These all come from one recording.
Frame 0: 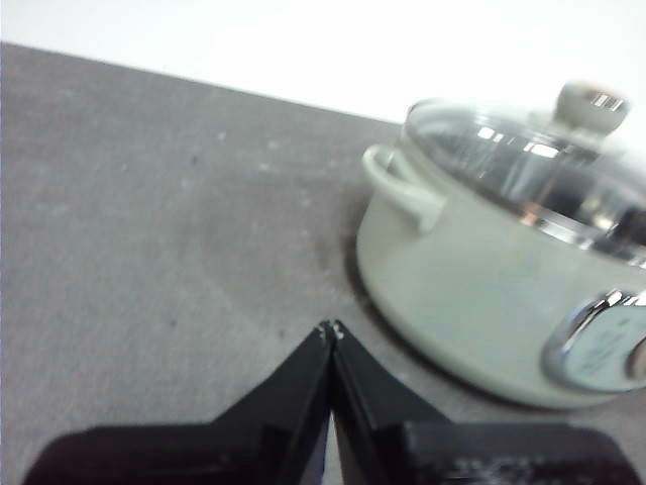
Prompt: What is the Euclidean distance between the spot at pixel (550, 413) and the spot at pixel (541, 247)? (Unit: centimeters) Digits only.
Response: 14.9

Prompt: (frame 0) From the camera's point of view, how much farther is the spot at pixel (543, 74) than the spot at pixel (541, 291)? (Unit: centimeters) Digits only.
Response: 58.4

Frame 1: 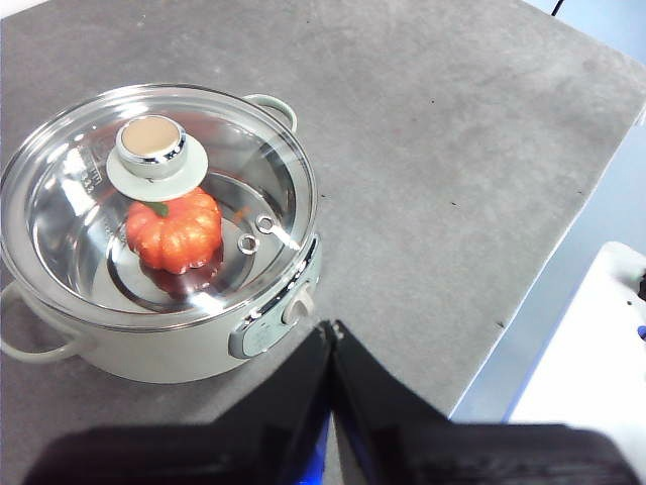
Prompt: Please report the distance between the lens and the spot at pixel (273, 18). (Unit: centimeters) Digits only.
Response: 73.2

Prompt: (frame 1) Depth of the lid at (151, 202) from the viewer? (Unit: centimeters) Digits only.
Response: 33.1

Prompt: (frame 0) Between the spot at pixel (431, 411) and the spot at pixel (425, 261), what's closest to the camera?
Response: spot at pixel (431, 411)

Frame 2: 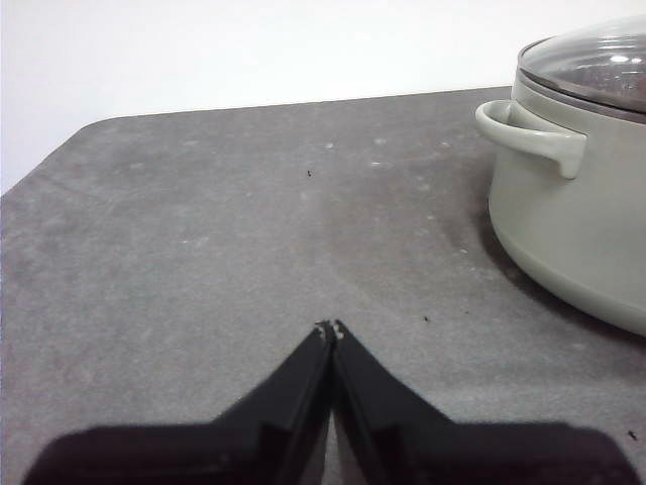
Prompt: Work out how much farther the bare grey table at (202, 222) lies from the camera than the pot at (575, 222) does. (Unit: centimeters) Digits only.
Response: 17.8

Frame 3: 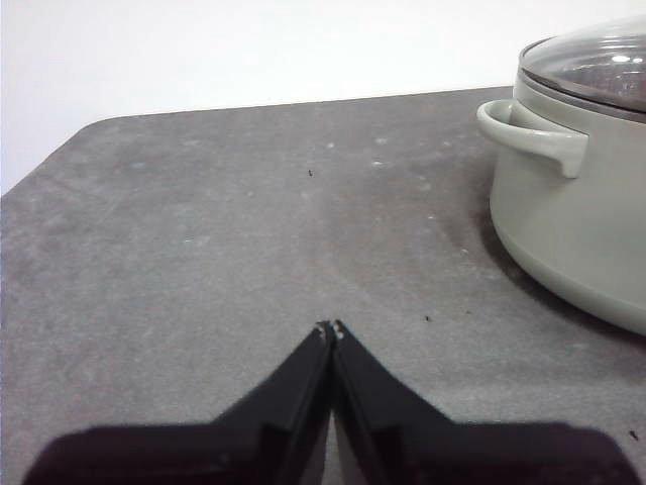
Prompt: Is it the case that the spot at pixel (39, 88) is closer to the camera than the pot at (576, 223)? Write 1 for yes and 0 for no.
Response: 0

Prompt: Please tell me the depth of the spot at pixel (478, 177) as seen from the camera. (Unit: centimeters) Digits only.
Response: 48.0

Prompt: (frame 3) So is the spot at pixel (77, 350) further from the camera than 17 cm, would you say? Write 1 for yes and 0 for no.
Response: 1

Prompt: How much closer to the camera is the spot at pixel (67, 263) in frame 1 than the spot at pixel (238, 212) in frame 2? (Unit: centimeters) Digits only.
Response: 8.6

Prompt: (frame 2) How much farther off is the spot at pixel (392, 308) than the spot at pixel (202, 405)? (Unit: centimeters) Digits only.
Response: 6.0

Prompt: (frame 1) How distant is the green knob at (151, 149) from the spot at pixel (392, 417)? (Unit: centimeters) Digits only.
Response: 28.7

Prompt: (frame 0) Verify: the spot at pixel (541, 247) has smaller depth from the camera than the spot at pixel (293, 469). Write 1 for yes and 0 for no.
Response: 0

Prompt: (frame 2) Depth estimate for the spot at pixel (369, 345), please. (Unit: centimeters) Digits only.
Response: 29.5

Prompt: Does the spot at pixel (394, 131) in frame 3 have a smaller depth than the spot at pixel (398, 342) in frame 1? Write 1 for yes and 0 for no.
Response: 0

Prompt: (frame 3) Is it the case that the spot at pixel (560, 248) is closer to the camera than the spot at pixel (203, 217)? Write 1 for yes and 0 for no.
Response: 1

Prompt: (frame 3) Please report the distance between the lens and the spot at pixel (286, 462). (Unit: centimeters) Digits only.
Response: 7.1

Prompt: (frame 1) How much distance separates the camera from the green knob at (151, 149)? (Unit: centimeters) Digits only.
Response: 31.5

